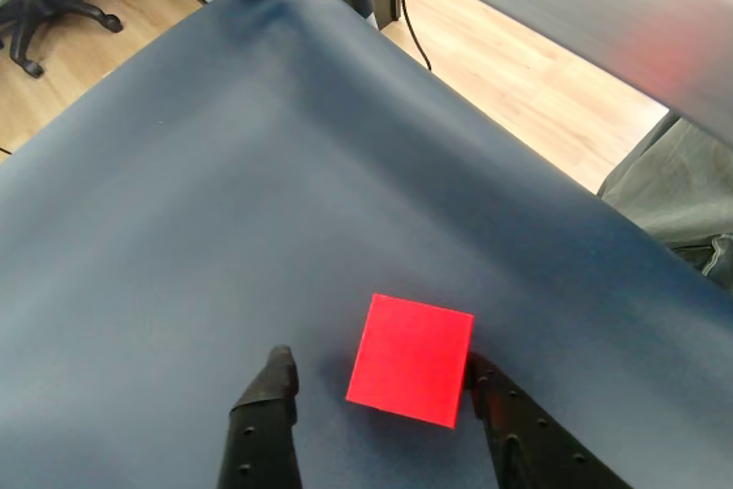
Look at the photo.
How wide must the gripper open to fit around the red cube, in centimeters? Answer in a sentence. To fit around the red cube, the fingers should spread 3.9 cm.
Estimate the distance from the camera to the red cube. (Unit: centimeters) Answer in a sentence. From where the picture was taken, the red cube is about 11.7 cm away.
